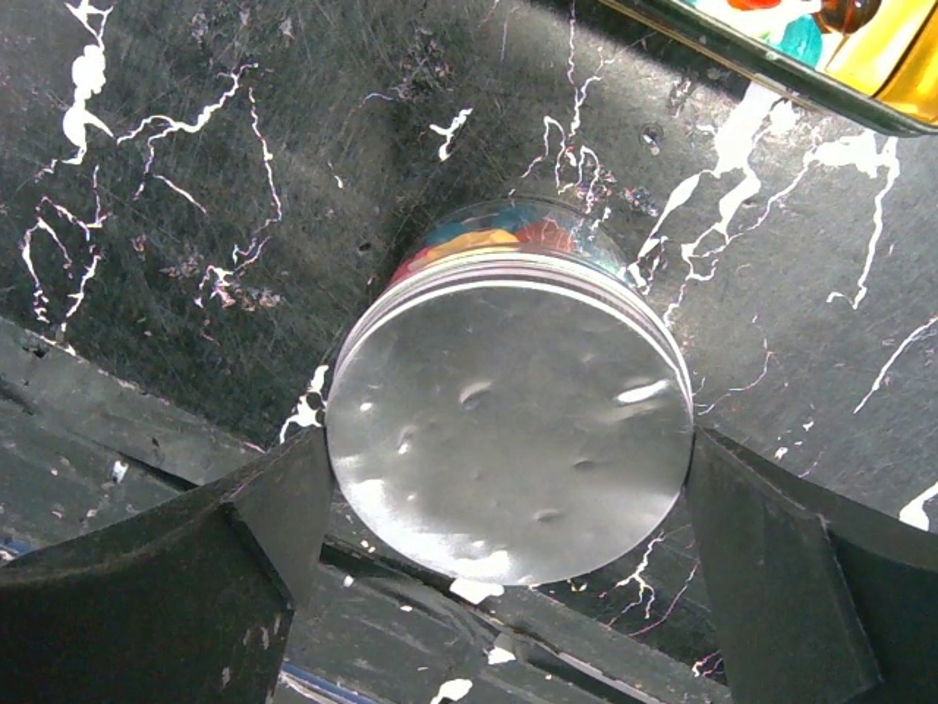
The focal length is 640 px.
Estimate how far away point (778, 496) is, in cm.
9.8
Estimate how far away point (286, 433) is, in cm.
22.5
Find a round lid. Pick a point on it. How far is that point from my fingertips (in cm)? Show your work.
Where the fingertips would meet: at (511, 440), depth ≈ 14.9 cm
Round lid: at (507, 424), depth ≈ 13.9 cm
Ahead = object depth − fingertip depth = 13.9 − 14.9 = -1.0 cm
Right of the fingertips ≈ -0.1 cm
Down from the fingertips ≈ -0.5 cm
Distance = √(ahead² + right² + down²) = √((-1.0)² + (-0.1)² + (-0.5)²) = 1.1 cm
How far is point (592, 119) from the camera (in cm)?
17.7
